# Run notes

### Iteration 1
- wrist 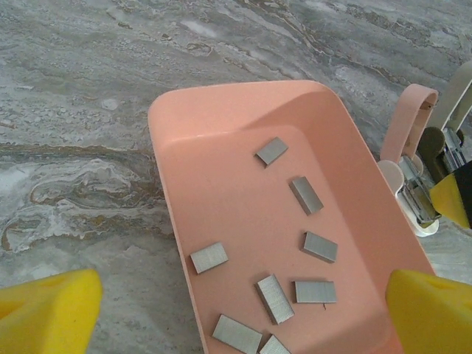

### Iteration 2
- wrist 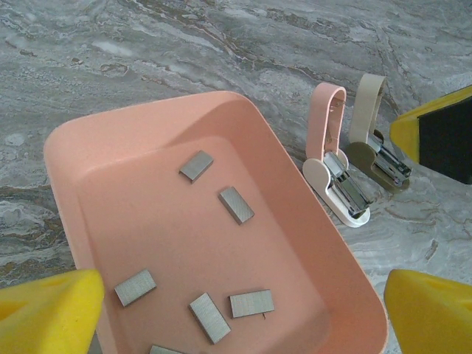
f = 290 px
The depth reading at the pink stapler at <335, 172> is 22.8 cm.
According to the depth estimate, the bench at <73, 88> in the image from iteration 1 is 20.0 cm from the camera.
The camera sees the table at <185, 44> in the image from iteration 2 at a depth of 28.1 cm.
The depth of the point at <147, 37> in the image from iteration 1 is 23.9 cm.
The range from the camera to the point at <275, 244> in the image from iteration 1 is 18.7 cm.
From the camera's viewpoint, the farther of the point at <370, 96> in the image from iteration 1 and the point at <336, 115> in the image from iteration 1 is the point at <370, 96> in the image from iteration 1.
